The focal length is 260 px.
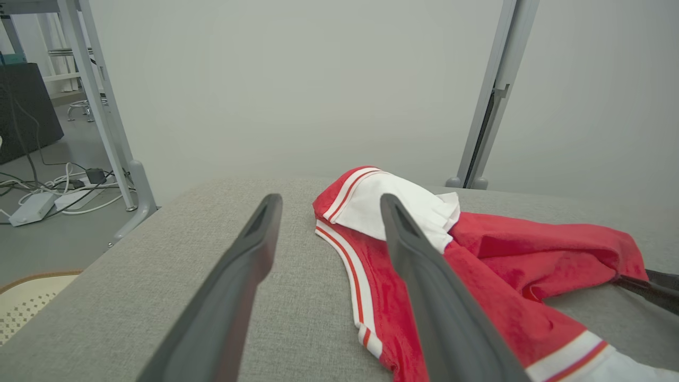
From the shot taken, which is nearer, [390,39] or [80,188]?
[390,39]

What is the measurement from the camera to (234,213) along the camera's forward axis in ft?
1.15

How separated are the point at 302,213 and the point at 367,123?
0.43 meters

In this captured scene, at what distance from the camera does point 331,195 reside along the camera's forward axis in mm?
306

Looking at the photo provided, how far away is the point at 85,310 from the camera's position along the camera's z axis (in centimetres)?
21.9

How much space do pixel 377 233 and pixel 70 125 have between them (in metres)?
2.71

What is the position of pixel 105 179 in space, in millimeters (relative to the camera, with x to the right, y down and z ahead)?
(-1023, -20, 1105)

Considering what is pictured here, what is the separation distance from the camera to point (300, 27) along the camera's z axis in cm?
60.5

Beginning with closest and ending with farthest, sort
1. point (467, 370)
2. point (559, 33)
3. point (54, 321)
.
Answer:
1. point (467, 370)
2. point (54, 321)
3. point (559, 33)

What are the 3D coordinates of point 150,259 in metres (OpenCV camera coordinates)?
(-0.204, 0.081, 0.276)

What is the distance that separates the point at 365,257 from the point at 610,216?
1.291 feet

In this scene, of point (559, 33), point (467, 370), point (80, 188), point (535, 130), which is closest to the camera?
point (467, 370)

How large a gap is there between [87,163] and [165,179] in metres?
0.95

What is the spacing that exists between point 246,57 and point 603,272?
2.424 feet

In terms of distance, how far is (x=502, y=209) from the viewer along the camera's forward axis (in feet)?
1.22

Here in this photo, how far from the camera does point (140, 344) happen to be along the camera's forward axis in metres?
0.19

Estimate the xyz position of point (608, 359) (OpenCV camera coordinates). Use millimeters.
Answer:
(161, 105, 143)

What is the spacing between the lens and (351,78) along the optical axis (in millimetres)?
652

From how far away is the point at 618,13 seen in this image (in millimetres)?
546

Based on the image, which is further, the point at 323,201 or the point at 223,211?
the point at 223,211

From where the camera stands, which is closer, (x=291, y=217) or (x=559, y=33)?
(x=291, y=217)

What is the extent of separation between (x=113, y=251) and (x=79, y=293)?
0.226 ft

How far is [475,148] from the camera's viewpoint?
750mm
